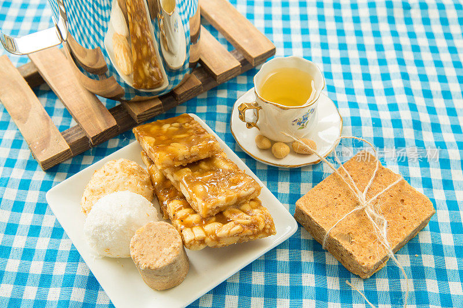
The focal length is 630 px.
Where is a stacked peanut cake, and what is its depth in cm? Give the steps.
Location: (201, 185)
Edge pixels: (148, 123), (247, 240)
Size in the image = sqrt((247 - 148)**2 + (240 - 123)**2) = 153 px
Real size ~ 12.2 cm
Depth = focal length * real size / size in the image = 630 * 12.2 / 153 = 50.2 cm
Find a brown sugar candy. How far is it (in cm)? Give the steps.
Location: (356, 224)
Edge pixels: (296, 219), (434, 210)
Size in the image = sqrt((434 - 296)**2 + (219 - 210)**2) = 138 px
Real size ~ 11.3 cm
Depth = focal length * real size / size in the image = 630 * 11.3 / 138 = 51.6 cm
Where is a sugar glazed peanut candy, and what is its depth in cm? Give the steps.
Location: (212, 226)
Edge pixels: (154, 191), (274, 234)
Size in the image = sqrt((274 - 154)**2 + (234 - 191)**2) = 127 px
Real size ~ 9.7 cm
Depth = focal length * real size / size in the image = 630 * 9.7 / 127 = 48.1 cm
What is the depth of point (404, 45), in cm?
67.7
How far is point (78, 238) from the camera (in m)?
0.500
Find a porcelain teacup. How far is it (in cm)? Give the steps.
Location: (282, 113)
Edge pixels: (264, 135), (307, 60)
Size in the image = sqrt((307 - 264)**2 + (135 - 60)**2) = 86 px
Real size ~ 7.5 cm
Depth = focal length * real size / size in the image = 630 * 7.5 / 86 = 54.9 cm
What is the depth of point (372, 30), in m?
0.691
